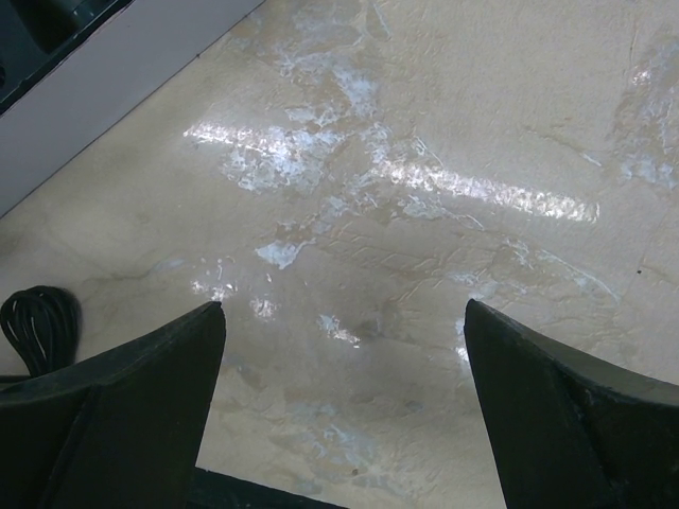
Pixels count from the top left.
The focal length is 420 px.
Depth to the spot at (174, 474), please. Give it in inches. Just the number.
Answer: 4.1
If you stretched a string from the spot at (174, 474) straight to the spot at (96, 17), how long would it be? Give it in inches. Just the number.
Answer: 7.6
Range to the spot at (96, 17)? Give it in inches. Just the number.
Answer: 7.2
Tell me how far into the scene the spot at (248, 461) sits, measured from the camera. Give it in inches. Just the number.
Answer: 9.9
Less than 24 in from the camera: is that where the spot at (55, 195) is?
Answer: Yep.
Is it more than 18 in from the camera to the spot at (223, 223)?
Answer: Nope.
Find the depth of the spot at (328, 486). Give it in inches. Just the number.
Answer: 9.8
